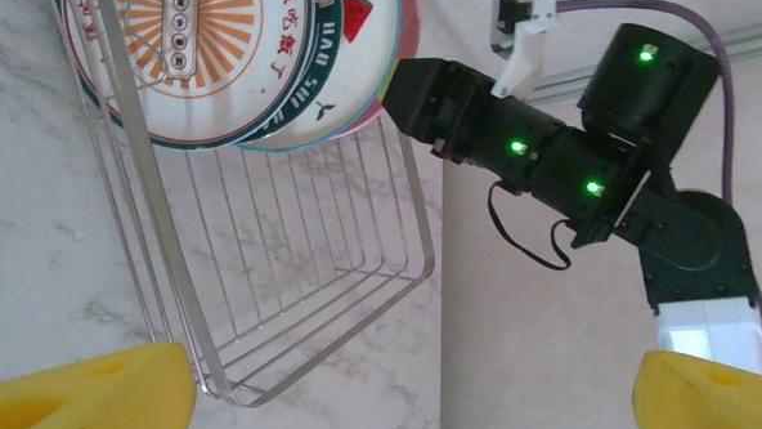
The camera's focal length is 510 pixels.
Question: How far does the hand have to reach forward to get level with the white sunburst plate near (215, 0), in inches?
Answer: I'd say 11.4 inches.

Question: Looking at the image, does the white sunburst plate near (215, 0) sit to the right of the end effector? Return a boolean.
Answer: false

